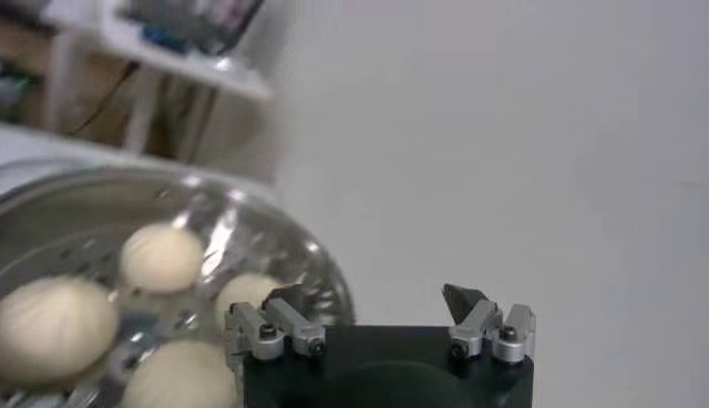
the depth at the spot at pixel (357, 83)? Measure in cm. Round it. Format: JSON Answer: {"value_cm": 75}
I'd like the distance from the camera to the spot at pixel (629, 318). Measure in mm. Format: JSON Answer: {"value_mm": 336}
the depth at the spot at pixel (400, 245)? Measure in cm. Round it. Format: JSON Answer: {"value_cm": 59}
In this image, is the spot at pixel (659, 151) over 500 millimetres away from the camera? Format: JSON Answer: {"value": false}
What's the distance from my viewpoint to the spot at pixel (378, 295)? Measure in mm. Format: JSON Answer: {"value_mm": 604}
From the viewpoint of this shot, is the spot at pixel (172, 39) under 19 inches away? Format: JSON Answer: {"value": false}
